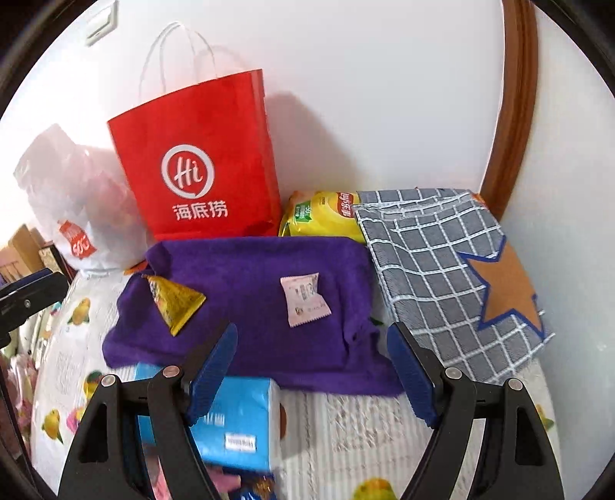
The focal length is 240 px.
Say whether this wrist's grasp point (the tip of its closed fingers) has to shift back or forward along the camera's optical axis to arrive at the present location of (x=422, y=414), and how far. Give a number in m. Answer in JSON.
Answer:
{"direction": "back", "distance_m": 0.067}

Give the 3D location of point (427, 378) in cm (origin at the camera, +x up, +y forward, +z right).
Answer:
(-3.9, 6.6, 3.9)

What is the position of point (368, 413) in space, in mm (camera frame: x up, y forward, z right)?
(-158, 206, 60)

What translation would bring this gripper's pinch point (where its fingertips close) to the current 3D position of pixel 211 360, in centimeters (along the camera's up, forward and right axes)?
(0.0, -5.4, -3.8)

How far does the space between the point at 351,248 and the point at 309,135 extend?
0.676 ft

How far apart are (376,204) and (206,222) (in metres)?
0.271

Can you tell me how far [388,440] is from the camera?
18.2 cm

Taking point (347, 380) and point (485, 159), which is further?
point (485, 159)

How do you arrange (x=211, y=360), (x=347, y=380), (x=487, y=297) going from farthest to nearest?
(x=487, y=297) → (x=347, y=380) → (x=211, y=360)

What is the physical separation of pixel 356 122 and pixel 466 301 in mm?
328

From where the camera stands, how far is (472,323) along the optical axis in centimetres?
24.7

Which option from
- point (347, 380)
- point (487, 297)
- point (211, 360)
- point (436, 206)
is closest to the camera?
point (211, 360)

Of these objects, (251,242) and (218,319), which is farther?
(251,242)

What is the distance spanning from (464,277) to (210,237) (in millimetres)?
395

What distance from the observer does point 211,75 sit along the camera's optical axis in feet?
0.875

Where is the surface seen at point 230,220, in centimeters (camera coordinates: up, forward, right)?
(6.1, 33.0, -11.9)

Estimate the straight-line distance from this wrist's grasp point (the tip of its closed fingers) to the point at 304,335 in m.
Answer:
0.150

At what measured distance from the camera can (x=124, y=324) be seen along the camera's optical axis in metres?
0.242

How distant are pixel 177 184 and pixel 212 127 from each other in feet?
0.341

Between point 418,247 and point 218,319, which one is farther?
point 418,247

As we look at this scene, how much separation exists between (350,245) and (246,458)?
0.288 meters

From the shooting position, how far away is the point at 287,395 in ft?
0.735

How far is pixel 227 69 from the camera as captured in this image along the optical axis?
0.265 meters

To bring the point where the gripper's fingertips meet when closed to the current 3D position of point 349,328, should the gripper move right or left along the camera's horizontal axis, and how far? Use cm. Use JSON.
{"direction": "right", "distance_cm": 4.1}

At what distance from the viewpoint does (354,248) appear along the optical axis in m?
0.331

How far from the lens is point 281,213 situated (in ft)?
1.346

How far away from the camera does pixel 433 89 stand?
29.3cm
